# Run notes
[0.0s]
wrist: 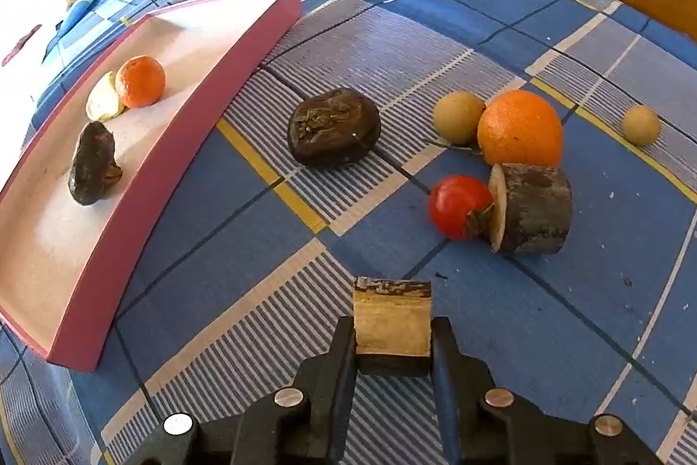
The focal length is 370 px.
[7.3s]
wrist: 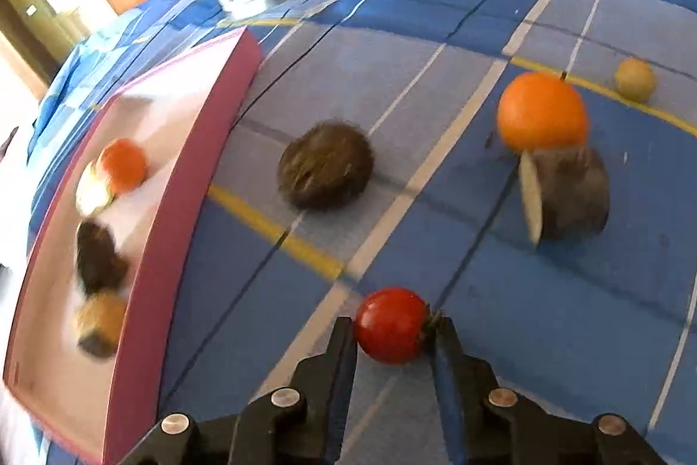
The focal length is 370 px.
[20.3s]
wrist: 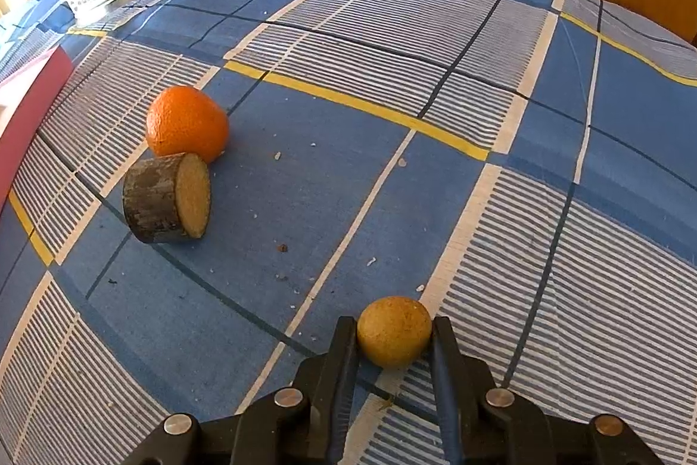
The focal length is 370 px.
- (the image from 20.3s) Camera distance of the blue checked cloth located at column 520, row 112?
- About 17.0 cm.
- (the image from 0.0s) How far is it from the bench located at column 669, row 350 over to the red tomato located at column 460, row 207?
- About 11.4 cm.
